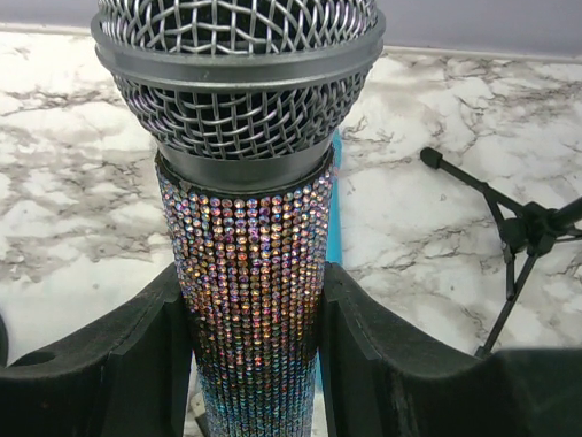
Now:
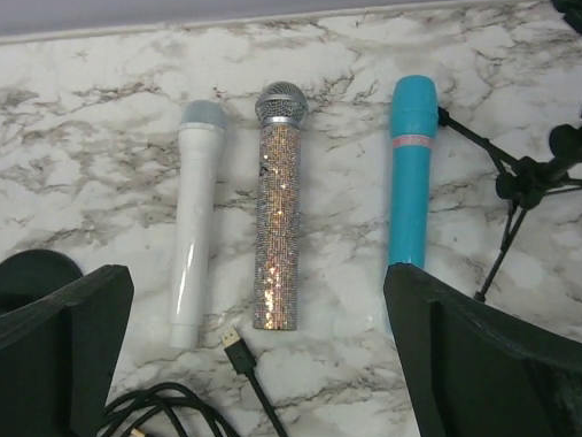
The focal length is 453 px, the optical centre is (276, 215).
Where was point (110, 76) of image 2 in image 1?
[59, 80]
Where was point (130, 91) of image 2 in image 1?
[83, 99]
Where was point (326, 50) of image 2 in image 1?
hidden
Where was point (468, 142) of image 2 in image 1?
[461, 185]
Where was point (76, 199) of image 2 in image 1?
[1, 222]
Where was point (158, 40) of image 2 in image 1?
hidden
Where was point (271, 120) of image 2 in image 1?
hidden
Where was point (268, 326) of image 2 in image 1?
hidden
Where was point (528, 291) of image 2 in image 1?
[527, 345]
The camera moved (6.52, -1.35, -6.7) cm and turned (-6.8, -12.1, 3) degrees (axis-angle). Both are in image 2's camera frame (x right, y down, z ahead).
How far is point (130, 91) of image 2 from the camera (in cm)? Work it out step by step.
Match in image 1: (83, 99)
Lens distortion: small
Without the rotation = (83, 99) rotated by (6.8, 12.1, -3) degrees = (177, 57)
Shift in x = 177 − 130 = 47 px
Pixels from centre = 177 − 276 = -99 px
Depth = (focal length × move right − pixels from centre × move ahead) / shift = (453 × 6.52 − (-99) × (-6.7)) / 47 = (2953.56 − 663.3) / 47 = 2290.26 / 47 = 48.7 cm
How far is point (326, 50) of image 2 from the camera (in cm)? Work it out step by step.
Match in image 1: hidden, so can't triangulate
Depth ≈ 48.3 cm
